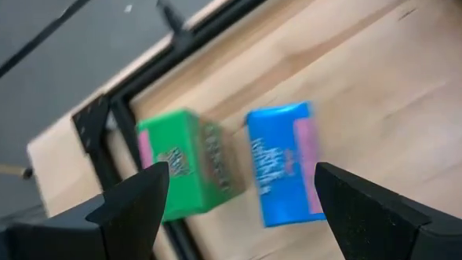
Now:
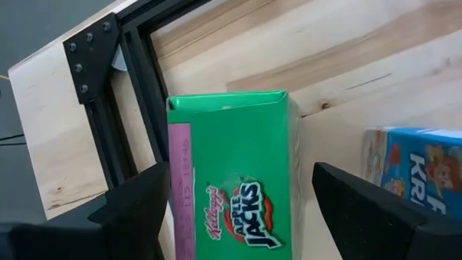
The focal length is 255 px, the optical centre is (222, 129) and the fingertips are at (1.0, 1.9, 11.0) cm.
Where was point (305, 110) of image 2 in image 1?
[233, 130]
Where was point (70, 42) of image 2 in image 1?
[77, 114]
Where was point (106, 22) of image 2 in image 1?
[99, 98]
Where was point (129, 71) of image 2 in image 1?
[119, 127]
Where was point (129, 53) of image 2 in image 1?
[116, 116]
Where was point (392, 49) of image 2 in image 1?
[272, 85]
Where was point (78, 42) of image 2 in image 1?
[81, 114]
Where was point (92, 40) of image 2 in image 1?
[91, 111]
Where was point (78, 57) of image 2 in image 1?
[82, 123]
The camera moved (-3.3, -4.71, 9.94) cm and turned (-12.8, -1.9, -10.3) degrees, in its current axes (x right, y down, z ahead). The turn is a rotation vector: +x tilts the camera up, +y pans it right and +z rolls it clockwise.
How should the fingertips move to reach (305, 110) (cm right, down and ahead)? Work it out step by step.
In image 1: (233, 130)
Lens distortion: small
Corrected for the turn = (233, 130) rotated by (12.8, 1.9, 10.3) degrees = (247, 75)
Shift in x = 247 - 305 = -58 px
Pixels from centre = 247 - 222 = 25 px
Depth = (focal length * move right - pixels from centre * move ahead) / shift = (255 * (-3.3) - 25 * 9.94) / (-58) = (-841.5 - 248.5) / (-58) = -1090 / (-58) = 18.8 cm
Right of the camera = (x - centre x) * depth / focal length = (305 - 222) * 18.8 / 255 = 6.1 cm
Down from the camera = (y - centre y) * depth / focal length = (110 - 129) * 18.8 / 255 = -1.4 cm
Offset = (right, down, depth) - fingertips = (6.1, -1.4, 18.8) - (1.0, 1.9, 11.0) = (5.1, -3.3, 7.8) cm
Between the fingers? no
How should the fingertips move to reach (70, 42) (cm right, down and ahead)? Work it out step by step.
In image 1: (77, 114)
Lens distortion: small, but the point shifts too little to triangulate reliably
Depth ≈ 23.1 cm
Right of the camera ≈ -13.9 cm
Down from the camera ≈ -8.1 cm
Offset = (right, down, depth) - fingertips = (-13.9, -8.1, 23.1) - (1.0, 1.9, 11.0) = (-14.9, -10.0, 12.1) cm
Between the fingers? no
